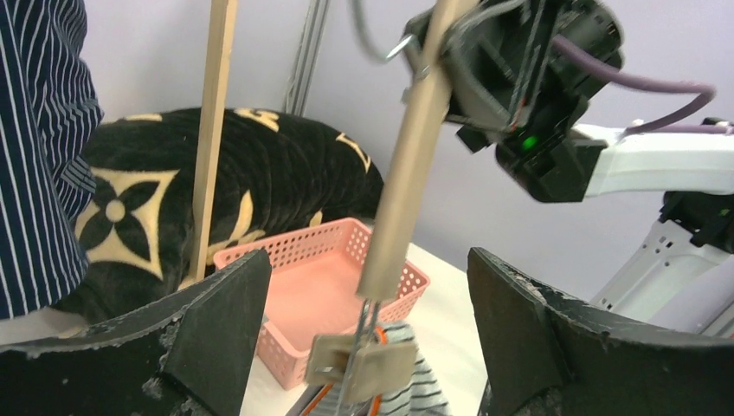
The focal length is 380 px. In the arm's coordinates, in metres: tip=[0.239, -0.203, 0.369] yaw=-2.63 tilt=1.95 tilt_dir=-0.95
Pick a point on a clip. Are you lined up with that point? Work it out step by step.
Clip: pixel (361, 367)
Going straight down, the gripper lands at: (368, 255)
Offset right in the image ≈ 0.008 m
Offset up in the image ≈ -0.021 m
Image right, in the arm's axes = (cos(yaw), sin(yaw)) = (cos(-2.63), sin(-2.63)) = (-0.872, -0.490)
Image up, in the arm's axes = (-sin(yaw), cos(yaw)) = (0.490, -0.872)
Move = offset right × image right + offset up × image up = 0.008 × (-0.872, -0.490) + (-0.021) × (0.490, -0.872) = (-0.017, 0.014) m
Target = tip + move = (0.239, -0.203) + (-0.017, 0.014) = (0.222, -0.189) m
Length of the move = √((-0.017)² + 0.014²) = 0.022 m
Lined up (within 0.02 m)? 0.022 ≥ 0.02, so no
